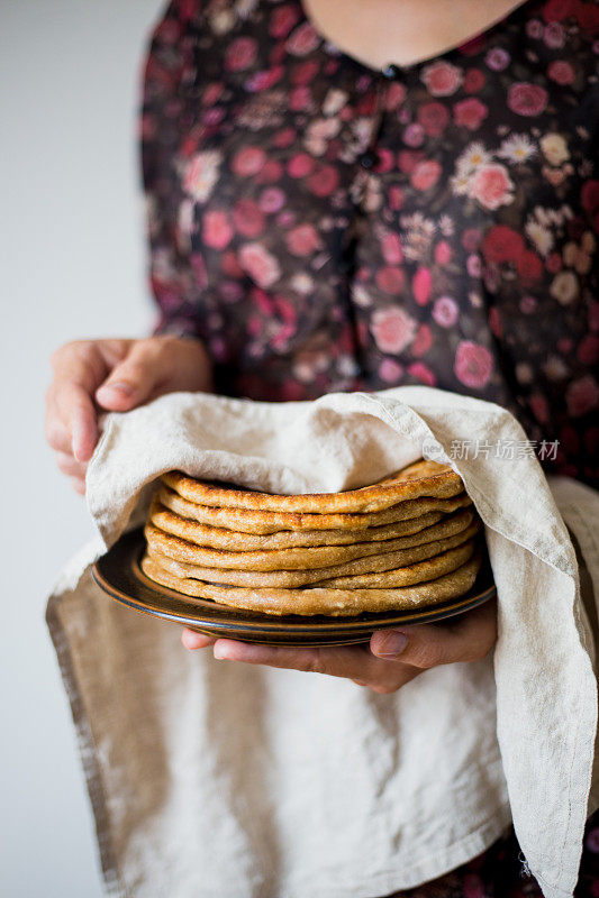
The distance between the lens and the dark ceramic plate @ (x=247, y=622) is 58 centimetres.
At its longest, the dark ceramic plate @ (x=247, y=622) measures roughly 24 centimetres.
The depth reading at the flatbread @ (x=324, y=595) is 60 centimetres.
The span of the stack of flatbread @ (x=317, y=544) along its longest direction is 21 centimetres.
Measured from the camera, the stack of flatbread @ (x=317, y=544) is 60 centimetres away.
